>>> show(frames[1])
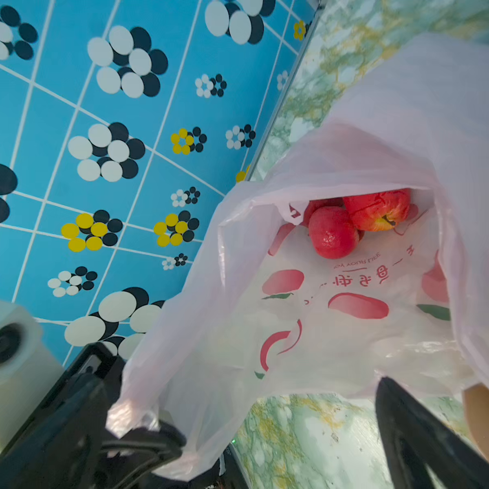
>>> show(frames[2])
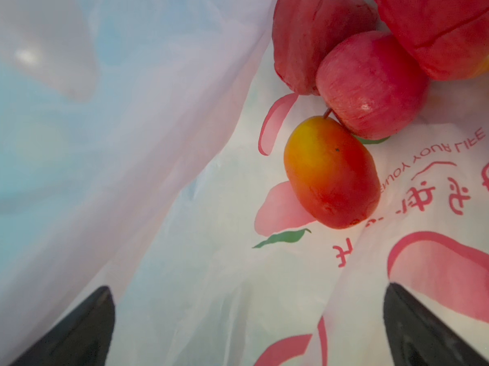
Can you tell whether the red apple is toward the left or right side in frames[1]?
right
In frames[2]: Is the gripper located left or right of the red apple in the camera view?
left
